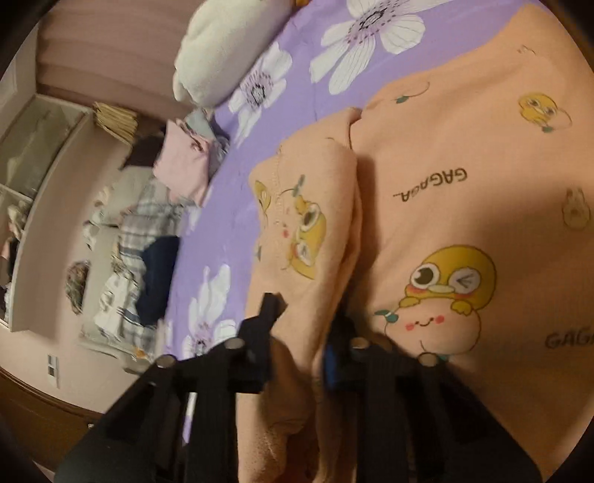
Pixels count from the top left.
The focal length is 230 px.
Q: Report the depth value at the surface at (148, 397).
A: about 4.8 centimetres
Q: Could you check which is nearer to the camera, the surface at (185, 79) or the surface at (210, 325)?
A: the surface at (210, 325)
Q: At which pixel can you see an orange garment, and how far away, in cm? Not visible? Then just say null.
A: (463, 193), 6.3 centimetres
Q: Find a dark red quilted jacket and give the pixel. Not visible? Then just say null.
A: null
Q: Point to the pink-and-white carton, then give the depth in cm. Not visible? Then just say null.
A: null
